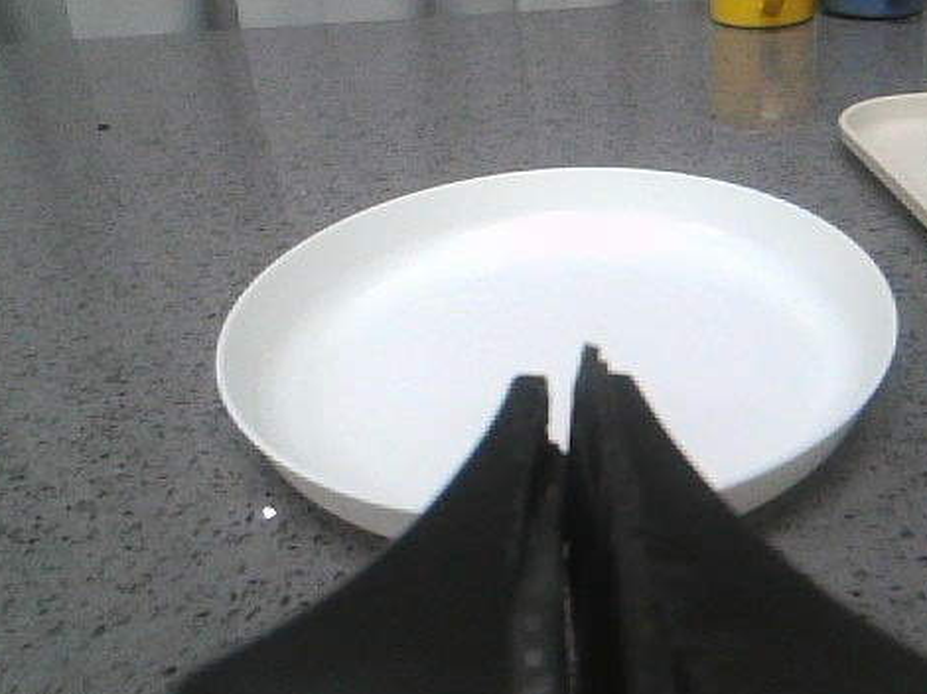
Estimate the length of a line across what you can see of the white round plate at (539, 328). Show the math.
True size: about 17.3 cm
Edge pixels: (215, 371), (897, 322)
Apparent size = sqrt((897 - 215)^2 + (371 - 322)^2) = 684 px
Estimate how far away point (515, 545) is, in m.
0.08
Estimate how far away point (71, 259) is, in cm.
35.9
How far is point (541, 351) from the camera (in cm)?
28.4
